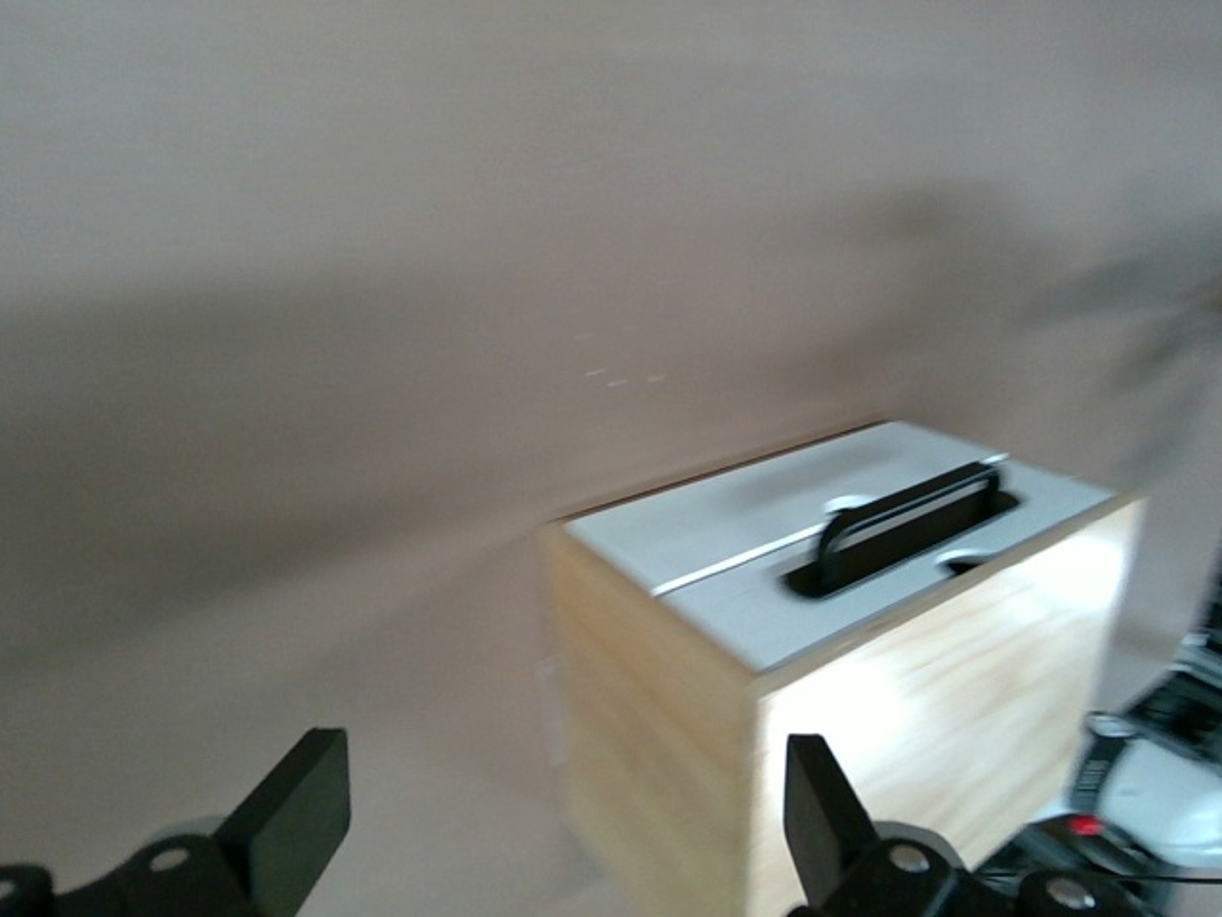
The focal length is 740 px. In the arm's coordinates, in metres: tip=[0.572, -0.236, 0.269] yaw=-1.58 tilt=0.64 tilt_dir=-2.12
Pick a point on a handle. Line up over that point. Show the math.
Handle: pixel (867, 539)
Where the gripper would land: (305, 418)
Gap right in the picture ≈ 0.246 m
Gap up in the picture ≈ -0.075 m
Picture right, in the arm's axes = (cos(yaw), sin(yaw)) = (cos(-1.58), sin(-1.58)) = (-0.009, -1.000)
Picture up, in the arm's axes = (-sin(yaw), cos(yaw)) = (1.000, -0.009)
Move = gap right × picture right + gap up × picture up = 0.246 × (-0.009, -1.000) + (-0.075) × (1.000, -0.009) = (-0.077, -0.245) m
Goal = tip + move = (0.572, -0.236) + (-0.077, -0.245) = (0.495, -0.481) m
Distance to move = √((-0.077)² + (-0.245)²) = 0.257 m
Already lined up (within 0.02 m)? 0.257 ≥ 0.02, so no
